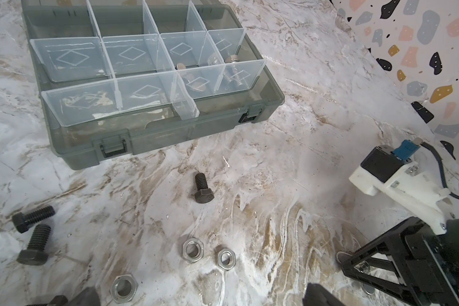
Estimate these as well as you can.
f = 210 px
- In the photo, is the grey organizer box at [125, 101] right or left of the matte black bolt at [24, 221]?
- right
- Image-space vertical direction needed to move the matte black bolt at [24, 221] onto the grey organizer box at [125, 101]: up or down?
- up
- moving the gripper 0.35m forward: do the fingertips end up past the grey organizer box at [125, 101]?
- yes
